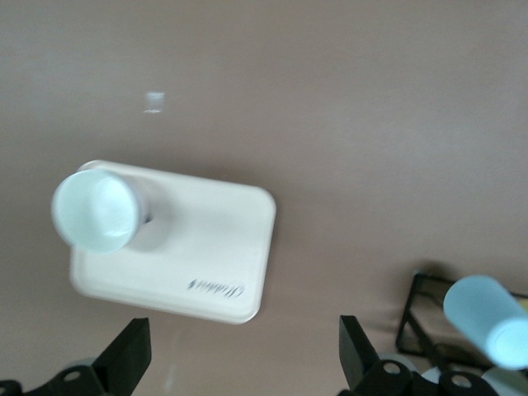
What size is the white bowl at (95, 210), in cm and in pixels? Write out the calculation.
Physical span ≈ 12.1 cm
Edge pixels: (76, 173), (115, 250)
Span in pixels = √((115 − 76)² + (250 − 173)²) = 86 px
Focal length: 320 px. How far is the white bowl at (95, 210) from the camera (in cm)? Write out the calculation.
Depth = focal length × physical span / span in pixels = 320 × 12.1 / 86 = 45.0 cm
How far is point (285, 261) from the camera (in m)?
0.497
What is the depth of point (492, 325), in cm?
32.9
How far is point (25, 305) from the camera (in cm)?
54.3
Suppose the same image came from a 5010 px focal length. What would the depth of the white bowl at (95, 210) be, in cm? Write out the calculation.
Depth = focal length × physical span / span in pixels = 5010 × 12.1 / 86 = 704.9 cm
